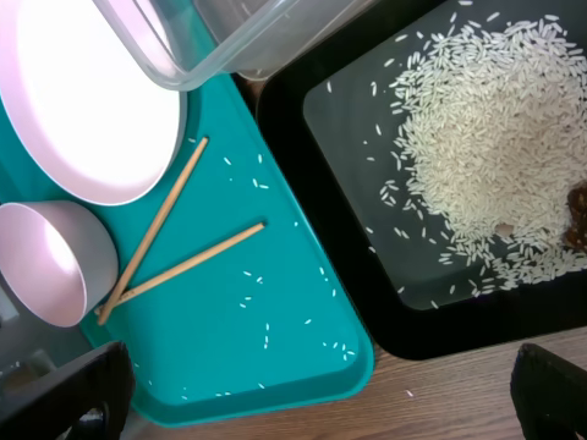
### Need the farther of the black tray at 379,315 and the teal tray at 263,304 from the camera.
The teal tray

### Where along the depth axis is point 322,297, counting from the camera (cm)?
Roughly 29.5 cm

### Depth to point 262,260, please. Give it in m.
Roughly 0.308 m

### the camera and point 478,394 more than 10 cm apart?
Yes

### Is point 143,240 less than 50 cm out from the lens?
Yes

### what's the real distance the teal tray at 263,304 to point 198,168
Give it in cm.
Roughly 11.9 cm

